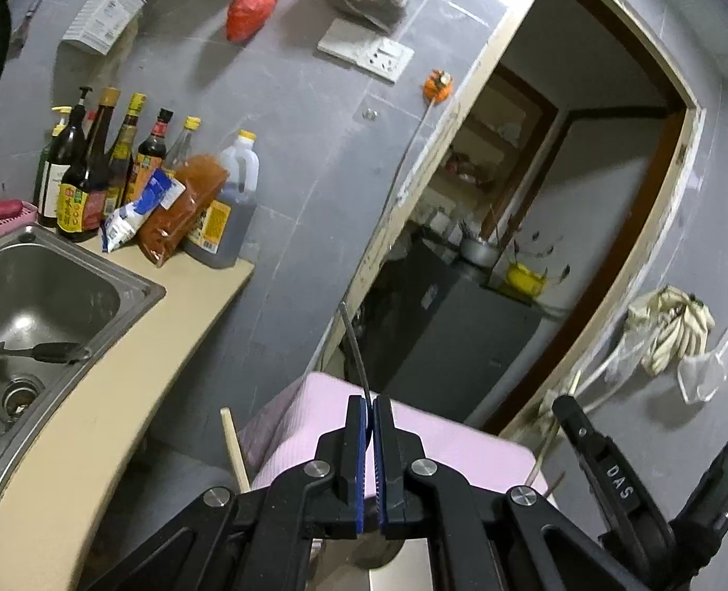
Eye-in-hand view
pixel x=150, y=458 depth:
78.9 centimetres
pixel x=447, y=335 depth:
116.9 centimetres
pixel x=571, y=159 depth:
140.9 centimetres
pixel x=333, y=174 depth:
59.8 centimetres
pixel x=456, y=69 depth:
52.1 centimetres
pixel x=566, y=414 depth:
17.3 centimetres
